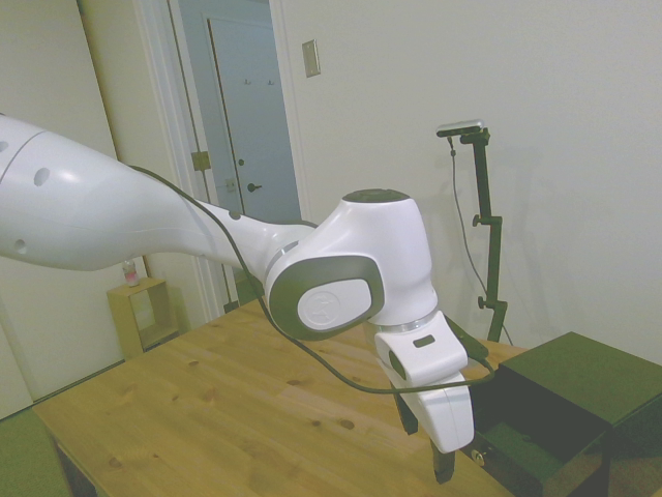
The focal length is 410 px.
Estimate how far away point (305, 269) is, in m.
0.37
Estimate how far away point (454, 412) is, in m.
0.39
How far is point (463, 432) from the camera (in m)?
0.39
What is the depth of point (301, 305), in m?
0.37
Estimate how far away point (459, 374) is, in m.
0.40
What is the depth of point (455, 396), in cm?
38.5
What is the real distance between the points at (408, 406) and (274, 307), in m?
0.28
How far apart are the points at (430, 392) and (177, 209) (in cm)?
30.8
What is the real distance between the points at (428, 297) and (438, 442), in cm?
14.0
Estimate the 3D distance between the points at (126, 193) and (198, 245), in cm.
12.1
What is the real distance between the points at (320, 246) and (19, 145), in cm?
24.7
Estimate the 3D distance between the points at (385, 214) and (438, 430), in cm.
20.9
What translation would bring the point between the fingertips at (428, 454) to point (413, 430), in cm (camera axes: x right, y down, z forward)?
-1.3, -1.5, 3.6
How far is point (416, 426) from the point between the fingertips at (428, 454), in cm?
4.2
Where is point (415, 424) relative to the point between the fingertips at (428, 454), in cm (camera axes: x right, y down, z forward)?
-1.0, -2.4, 3.4
